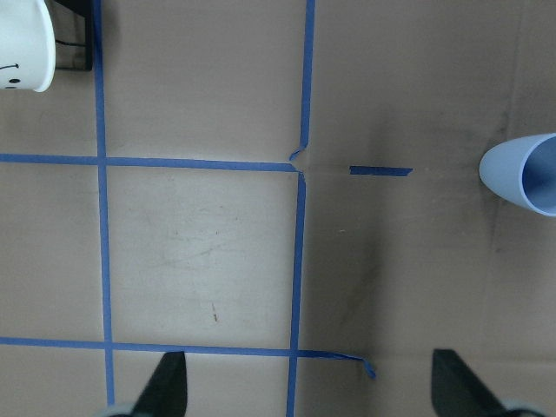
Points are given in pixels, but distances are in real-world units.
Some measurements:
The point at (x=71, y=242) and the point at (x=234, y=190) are 8.5 in apart.
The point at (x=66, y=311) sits 20.3 in from the camera.
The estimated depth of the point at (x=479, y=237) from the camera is 19.4 in.
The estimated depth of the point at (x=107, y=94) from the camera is 18.4 in.
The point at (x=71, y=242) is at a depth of 19.6 in.
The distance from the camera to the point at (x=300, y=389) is 20.9 in.
